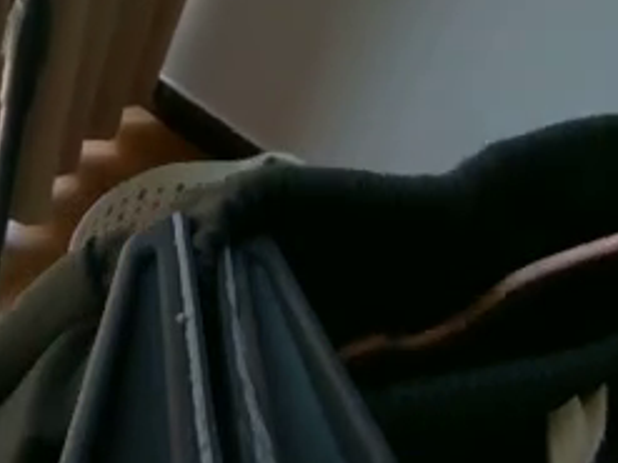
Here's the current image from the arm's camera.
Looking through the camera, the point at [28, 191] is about 1.23 meters away.
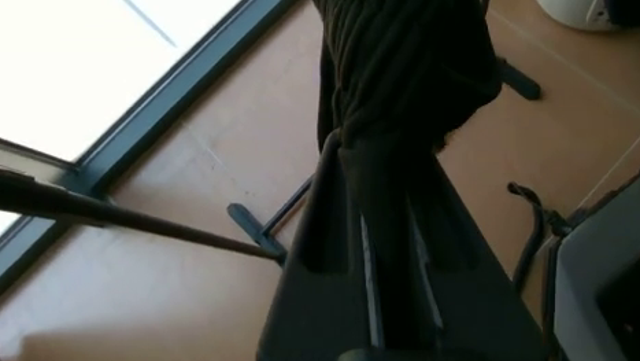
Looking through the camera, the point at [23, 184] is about 0.41 meters away.
